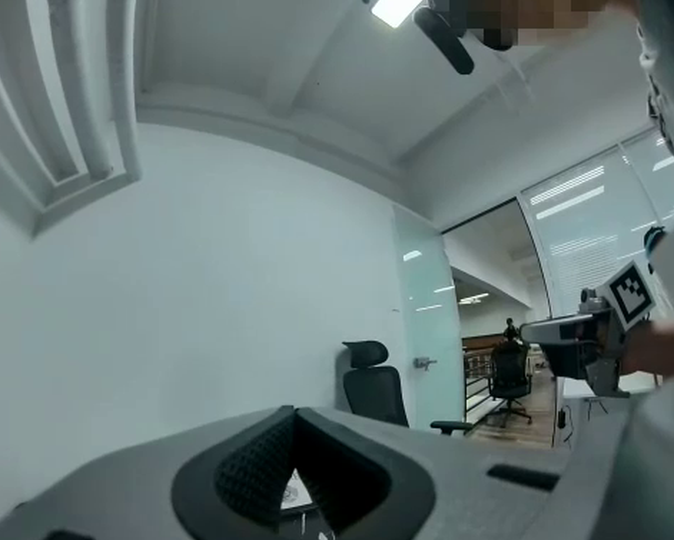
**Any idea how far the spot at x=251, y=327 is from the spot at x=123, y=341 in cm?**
60 cm.

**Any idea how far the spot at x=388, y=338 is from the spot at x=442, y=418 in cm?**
93 cm.

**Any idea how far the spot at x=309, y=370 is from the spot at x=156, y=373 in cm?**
77 cm.

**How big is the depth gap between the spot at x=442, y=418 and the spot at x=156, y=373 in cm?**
88 cm.

